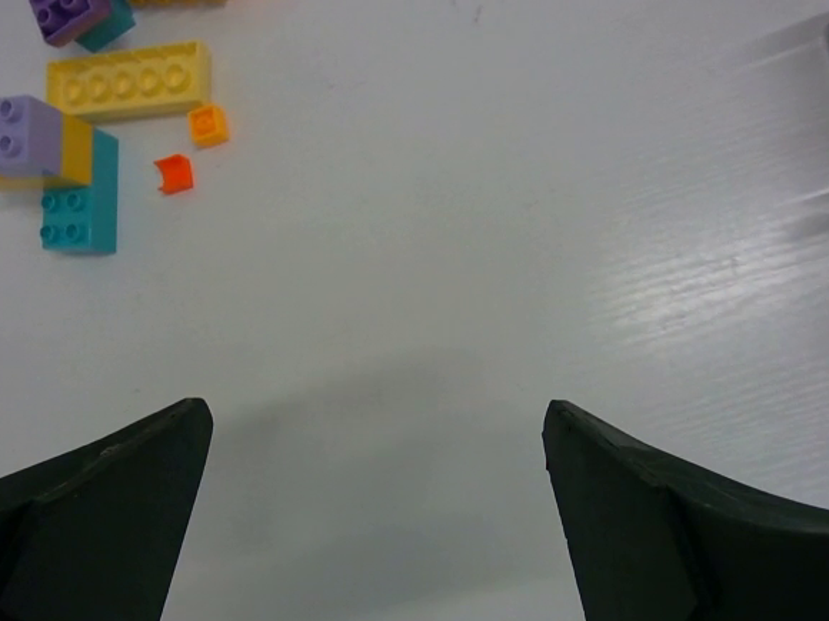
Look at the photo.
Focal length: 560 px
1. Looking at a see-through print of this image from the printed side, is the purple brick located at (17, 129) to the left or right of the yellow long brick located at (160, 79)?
left
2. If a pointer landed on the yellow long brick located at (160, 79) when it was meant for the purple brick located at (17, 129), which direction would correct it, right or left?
left
